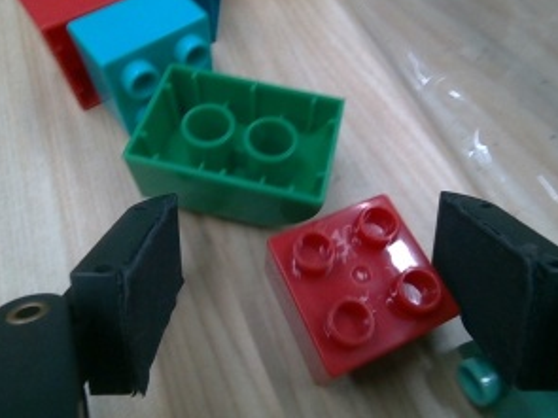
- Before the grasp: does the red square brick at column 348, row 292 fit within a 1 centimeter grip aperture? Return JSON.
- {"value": false}
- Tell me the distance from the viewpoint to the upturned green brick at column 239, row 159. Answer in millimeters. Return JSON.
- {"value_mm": 106}
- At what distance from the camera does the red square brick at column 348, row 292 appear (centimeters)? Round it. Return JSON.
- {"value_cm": 9}
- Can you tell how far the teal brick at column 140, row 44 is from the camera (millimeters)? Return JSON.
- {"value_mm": 104}
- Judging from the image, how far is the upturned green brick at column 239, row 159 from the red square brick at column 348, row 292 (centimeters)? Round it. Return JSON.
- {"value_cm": 4}
